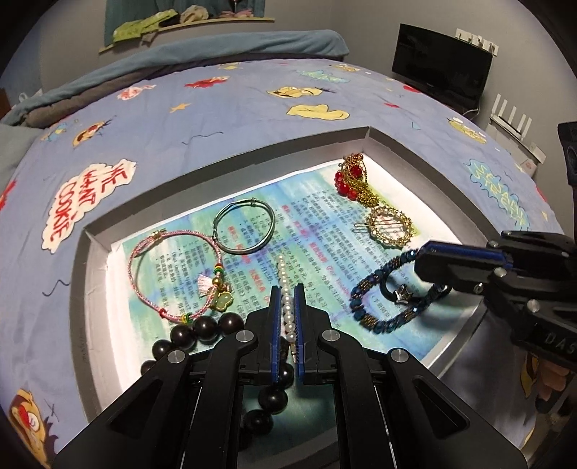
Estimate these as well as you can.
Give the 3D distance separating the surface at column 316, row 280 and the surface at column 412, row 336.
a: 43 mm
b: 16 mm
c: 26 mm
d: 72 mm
d

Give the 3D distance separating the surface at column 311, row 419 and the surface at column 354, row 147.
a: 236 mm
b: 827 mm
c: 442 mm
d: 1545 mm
a

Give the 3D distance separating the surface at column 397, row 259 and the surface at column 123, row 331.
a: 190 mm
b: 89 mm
a

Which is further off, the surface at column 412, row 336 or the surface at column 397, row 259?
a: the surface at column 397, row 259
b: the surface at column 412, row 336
a

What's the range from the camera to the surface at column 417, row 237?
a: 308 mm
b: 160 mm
b

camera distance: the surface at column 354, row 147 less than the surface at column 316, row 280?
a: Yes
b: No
b

